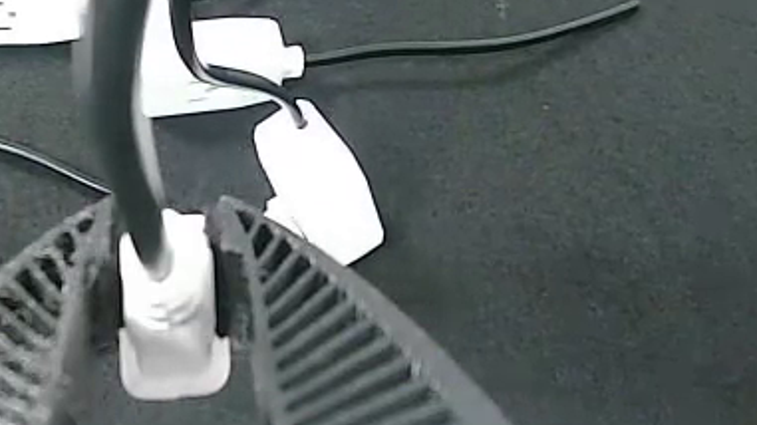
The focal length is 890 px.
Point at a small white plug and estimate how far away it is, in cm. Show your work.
Location: (173, 328)
Edge pixels: (124, 304), (215, 304)
Size in the image = 215 − 124 = 91 px
Actual size ≈ 1.3 cm
Depth = focal length × actual size ÷ size in the image = 890 × 1.3 ÷ 91 = 12.7 cm
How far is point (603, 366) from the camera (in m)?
0.248
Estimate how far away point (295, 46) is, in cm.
30.7
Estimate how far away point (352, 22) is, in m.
0.313
